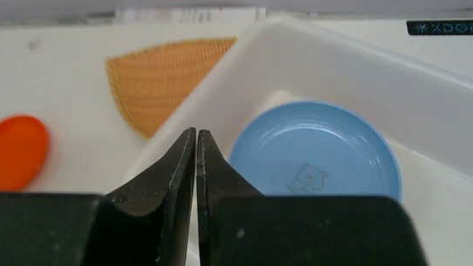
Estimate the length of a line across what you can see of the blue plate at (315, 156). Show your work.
Physical span ≈ 18.6 cm
Opposite edges: (234, 145), (393, 153)
Apparent span = √((393 − 234)² + (153 − 145)²) = 159 px
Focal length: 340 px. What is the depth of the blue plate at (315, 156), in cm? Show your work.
Distance from the camera = focal length × physical span ÷ apparent span = 340 × 18.6 ÷ 159 = 39.8 cm
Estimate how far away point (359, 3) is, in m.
0.605
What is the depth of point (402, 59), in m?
0.368
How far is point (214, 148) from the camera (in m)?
0.121
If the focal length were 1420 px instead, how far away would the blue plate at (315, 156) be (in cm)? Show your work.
Distance from the camera = focal length × physical span ÷ apparent span = 1420 × 18.6 ÷ 159 = 166.1 cm
